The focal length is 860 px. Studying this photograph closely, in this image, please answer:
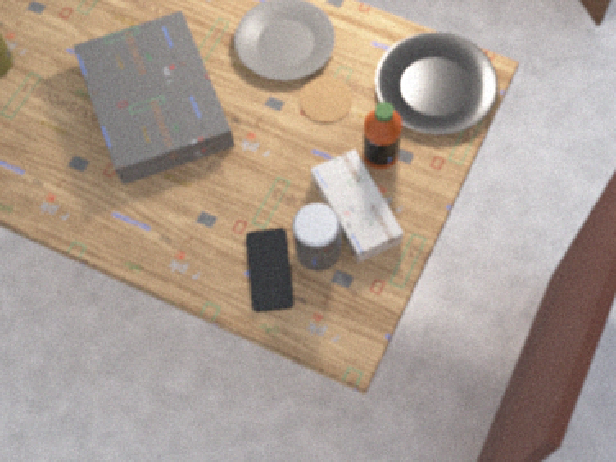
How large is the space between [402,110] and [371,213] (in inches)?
8.77

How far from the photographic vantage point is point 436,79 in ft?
5.063

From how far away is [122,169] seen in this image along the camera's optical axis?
1436 millimetres

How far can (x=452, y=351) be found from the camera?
2.174 metres

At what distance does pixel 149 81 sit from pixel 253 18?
0.238 metres

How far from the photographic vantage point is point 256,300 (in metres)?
1.377

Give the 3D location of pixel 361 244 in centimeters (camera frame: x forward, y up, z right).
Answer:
(137.7, -2.2, 8.6)

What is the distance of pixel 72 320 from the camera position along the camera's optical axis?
7.374ft

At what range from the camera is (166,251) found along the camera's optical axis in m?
1.427

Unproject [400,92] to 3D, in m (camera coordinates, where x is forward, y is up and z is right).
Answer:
(1.533, 0.246, 0.165)

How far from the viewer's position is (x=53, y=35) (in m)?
1.617

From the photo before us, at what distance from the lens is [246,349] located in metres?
2.197

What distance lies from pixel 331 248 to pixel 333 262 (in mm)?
64

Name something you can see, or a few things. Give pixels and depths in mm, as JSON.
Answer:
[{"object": "box", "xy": [153, 97], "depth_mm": 1487}, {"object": "phone", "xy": [269, 271], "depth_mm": 1397}]

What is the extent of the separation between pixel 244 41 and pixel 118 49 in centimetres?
22.4
